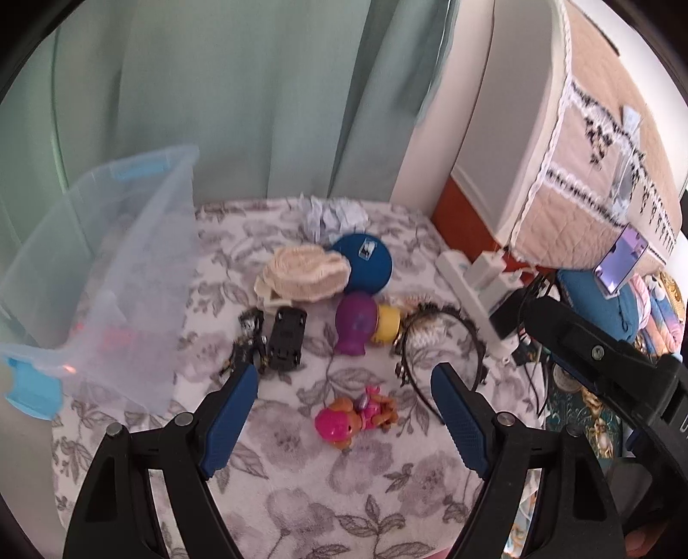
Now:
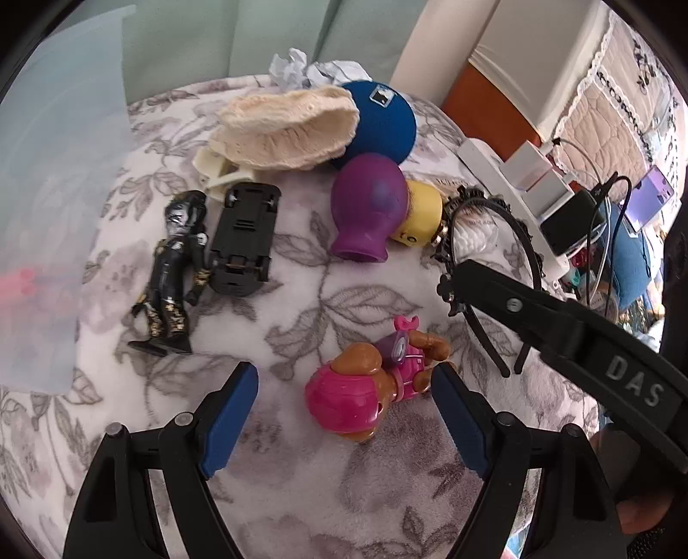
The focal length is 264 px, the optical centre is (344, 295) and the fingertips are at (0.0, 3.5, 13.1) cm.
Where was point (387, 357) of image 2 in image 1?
[357, 405]
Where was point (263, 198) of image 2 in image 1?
[297, 318]
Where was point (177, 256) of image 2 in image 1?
[250, 347]
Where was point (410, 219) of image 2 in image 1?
[379, 331]
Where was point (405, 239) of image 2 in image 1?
[377, 342]
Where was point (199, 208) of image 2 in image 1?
[260, 319]
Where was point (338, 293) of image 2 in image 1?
[337, 372]
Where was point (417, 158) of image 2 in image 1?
[400, 275]
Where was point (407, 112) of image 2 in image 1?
[384, 257]
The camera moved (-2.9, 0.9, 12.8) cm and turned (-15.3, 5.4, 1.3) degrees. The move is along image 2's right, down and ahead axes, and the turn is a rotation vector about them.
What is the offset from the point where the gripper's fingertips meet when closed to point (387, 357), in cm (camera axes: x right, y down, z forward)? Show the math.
In image 1: (357, 405)
Lens distortion: small
With the camera's turn undone = (357, 405) rotated by (15.3, -5.4, -1.3) degrees = (333, 329)
Disparity in x = 333 - 387 = -54 px
Pixels from centre = 333 - 344 = -11 px
Depth = (focal length * move right - pixels from centre * move ahead) / disparity = (264 * (-2.9) - (-11) * 12.8) / (-54) = (-765.6 - (-140.8)) / (-54) = -624.8 / (-54) = 11.6 cm
Right of the camera = (x - centre x) * depth / focal length = (387 - 344) * 11.6 / 264 = 1.9 cm
Down from the camera = (y - centre y) * depth / focal length = (357 - 295) * 11.6 / 264 = 2.7 cm
Offset = (right, down, depth) - fingertips = (1.9, 2.7, 11.6) - (0.0, 3.5, 13.1) = (1.9, -0.8, -1.5) cm
Between the fingers? maybe
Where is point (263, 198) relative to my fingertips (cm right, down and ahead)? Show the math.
In image 1: (297, 318)
Lens distortion: too large to triangulate
Estimated depth: about 14.4 cm
Right of the camera: about -4.8 cm
Down from the camera: about -5.7 cm
Offset = (right, down, depth) - fingertips = (-4.8, -5.7, 14.4) - (0.0, 3.5, 13.1) = (-4.8, -9.2, 1.3) cm
Between the fingers? no
